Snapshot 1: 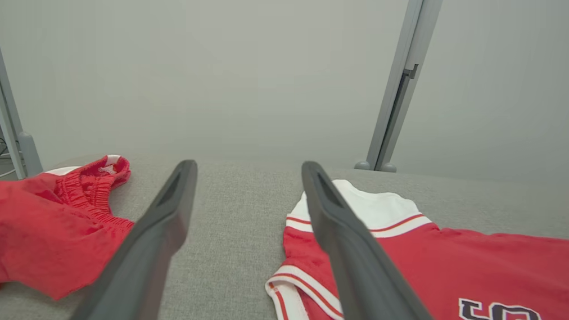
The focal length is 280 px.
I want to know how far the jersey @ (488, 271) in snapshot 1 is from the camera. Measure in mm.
279 mm.
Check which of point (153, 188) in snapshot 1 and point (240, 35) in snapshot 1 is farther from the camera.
Point (240, 35) in snapshot 1.
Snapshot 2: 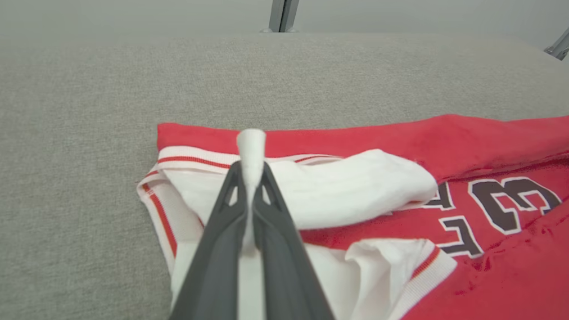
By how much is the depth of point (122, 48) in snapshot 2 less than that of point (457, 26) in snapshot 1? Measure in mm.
346 mm.
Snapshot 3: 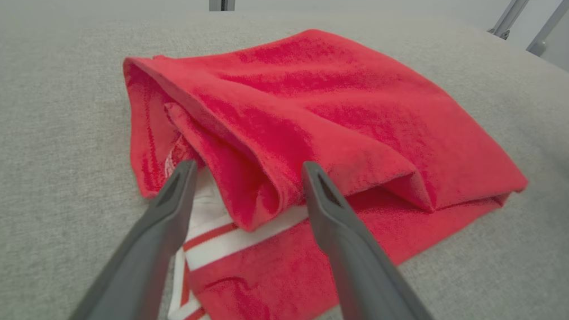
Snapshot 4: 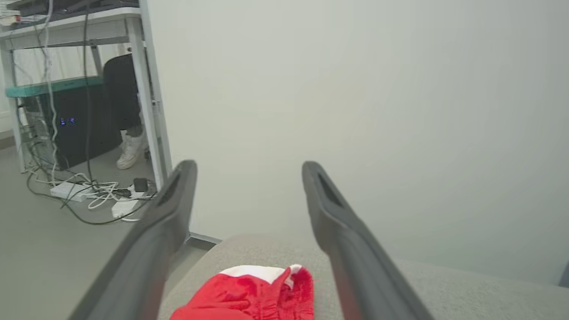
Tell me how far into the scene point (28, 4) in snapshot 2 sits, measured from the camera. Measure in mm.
449 mm.
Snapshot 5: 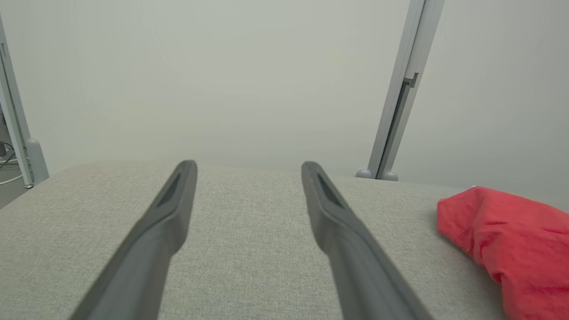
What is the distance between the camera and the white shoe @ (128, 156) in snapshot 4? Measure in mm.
1659 mm.
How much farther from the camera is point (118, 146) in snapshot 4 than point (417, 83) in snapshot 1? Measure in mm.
1142 mm.
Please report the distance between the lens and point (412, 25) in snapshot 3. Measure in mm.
436 mm.
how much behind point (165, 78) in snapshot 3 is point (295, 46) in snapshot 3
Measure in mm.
49 mm.
